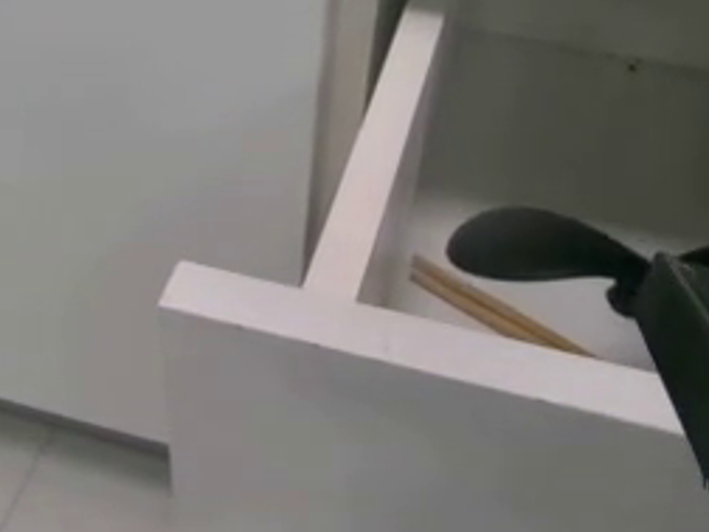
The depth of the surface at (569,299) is fifty centimetres.
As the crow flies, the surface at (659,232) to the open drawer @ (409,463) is thirty-four centimetres.
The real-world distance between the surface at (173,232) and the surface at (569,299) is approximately twenty-three centimetres.
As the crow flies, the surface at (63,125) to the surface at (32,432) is forty-nine centimetres.
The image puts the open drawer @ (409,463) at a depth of twenty-five centimetres.
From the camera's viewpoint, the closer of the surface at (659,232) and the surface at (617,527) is the surface at (617,527).
